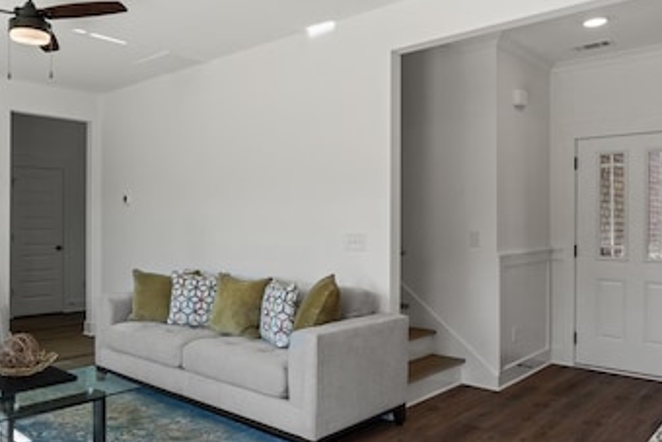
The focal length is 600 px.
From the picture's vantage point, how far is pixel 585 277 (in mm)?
5450

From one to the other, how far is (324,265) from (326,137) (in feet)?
3.07

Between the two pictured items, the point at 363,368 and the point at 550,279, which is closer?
the point at 363,368

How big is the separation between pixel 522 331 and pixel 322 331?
2.48m

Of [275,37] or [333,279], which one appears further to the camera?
[275,37]

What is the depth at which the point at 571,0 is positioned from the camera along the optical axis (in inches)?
130

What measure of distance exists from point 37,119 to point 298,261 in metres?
4.92

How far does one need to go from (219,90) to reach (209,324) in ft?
6.87

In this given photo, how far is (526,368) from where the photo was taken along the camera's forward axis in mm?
5127

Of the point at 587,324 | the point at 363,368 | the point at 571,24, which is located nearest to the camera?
the point at 363,368

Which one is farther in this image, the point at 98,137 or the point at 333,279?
the point at 98,137

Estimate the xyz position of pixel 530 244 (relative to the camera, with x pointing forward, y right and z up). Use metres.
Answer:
(5.24, 1.62, -0.20)

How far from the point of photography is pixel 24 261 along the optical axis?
24.2 feet

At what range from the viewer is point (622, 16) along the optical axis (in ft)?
14.2

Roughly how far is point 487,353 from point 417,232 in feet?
3.70

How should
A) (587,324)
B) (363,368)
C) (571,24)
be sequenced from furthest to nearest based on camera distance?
(587,324)
(571,24)
(363,368)

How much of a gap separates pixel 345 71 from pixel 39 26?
6.72 feet

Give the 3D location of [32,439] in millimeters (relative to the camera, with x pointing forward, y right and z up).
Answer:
(3163, -1707, -1247)

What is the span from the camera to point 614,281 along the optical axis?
5313 millimetres

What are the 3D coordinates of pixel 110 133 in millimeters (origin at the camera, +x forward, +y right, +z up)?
(6174, -2386, 944)

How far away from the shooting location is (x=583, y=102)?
18.0ft

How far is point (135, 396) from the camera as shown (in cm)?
409

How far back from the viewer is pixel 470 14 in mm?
3632
